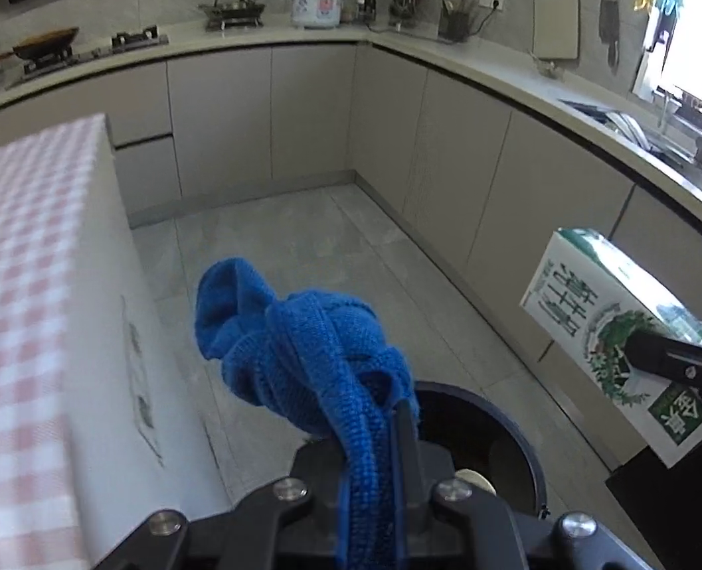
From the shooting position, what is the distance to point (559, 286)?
19.4 cm

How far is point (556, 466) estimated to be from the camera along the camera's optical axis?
1007 millimetres

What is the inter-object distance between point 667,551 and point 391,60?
1988 mm

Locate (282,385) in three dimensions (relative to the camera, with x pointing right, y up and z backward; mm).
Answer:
(-20, -28, -112)

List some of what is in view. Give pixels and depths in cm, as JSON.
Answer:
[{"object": "blue cloth", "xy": [309, 367], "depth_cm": 10.3}, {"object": "carton", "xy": [615, 348], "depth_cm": 16.5}, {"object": "dark round bin", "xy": [505, 447], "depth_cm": 39.0}]

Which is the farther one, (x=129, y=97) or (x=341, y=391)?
(x=129, y=97)

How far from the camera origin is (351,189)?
207.1 centimetres

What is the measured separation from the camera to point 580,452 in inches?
40.88

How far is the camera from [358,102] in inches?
69.68

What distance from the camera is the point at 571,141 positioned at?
2.872 feet

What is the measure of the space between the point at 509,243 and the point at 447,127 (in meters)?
0.457

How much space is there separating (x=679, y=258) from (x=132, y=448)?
3.302ft

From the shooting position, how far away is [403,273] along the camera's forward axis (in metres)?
1.608

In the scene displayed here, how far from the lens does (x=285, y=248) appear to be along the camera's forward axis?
166.6 cm

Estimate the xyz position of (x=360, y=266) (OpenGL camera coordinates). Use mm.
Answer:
(39, 74, -1618)

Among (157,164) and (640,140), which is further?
(157,164)

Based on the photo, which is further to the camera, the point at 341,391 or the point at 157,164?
the point at 157,164

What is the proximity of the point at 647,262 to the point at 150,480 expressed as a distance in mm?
1014
